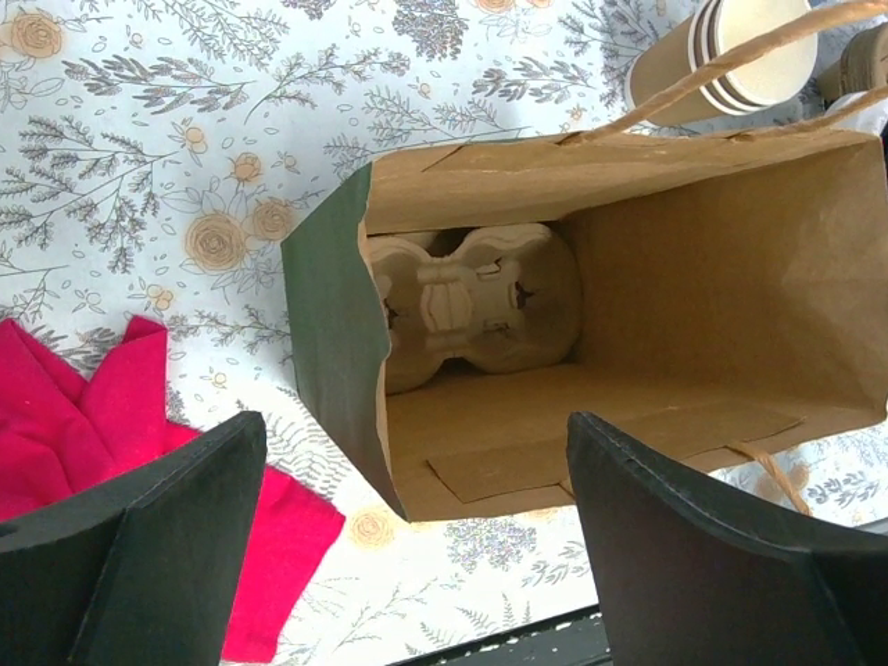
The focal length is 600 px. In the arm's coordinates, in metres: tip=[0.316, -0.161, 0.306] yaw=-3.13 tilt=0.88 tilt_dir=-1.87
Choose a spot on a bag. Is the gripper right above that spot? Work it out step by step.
Bag: pixel (724, 228)
Where the gripper would land: (377, 394)
Offset right in the image ≈ 0.199 m
Offset up in the image ≈ 0.069 m
Image right, in the arm's axes = (cos(yaw), sin(yaw)) = (cos(-3.13), sin(-3.13)) = (-1.000, -0.012)
Image up, in the arm's axes = (-sin(yaw), cos(yaw)) = (0.012, -1.000)
Move = offset right × image right + offset up × image up = 0.199 × (-1.000, -0.012) + 0.069 × (0.012, -1.000) = (-0.198, -0.071) m
Goal = tip + move = (0.316, -0.161) + (-0.198, -0.071) = (0.118, -0.232) m
Length of the move = √((-0.198)² + (-0.071)²) = 0.210 m
Lined up (within 0.02 m)? 0.210 ≥ 0.02, so no
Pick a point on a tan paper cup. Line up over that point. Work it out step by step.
Tan paper cup: pixel (769, 79)
Where the gripper would land: (377, 394)
Offset right in the image ≈ 0.313 m
Offset up in the image ≈ 0.184 m
Image right, in the arm's axes = (cos(yaw), sin(yaw)) = (cos(-3.13), sin(-3.13)) = (-1.000, -0.012)
Image up, in the arm's axes = (-sin(yaw), cos(yaw)) = (0.012, -1.000)
Move = offset right × image right + offset up × image up = 0.313 × (-1.000, -0.012) + 0.184 × (0.012, -1.000) = (-0.311, -0.188) m
Goal = tip + move = (0.316, -0.161) + (-0.311, -0.188) = (0.005, -0.349) m
Length of the move = √((-0.311)² + (-0.188)²) = 0.363 m
Lined up before moving (within 0.02 m)? 0.363 ≥ 0.02, so no
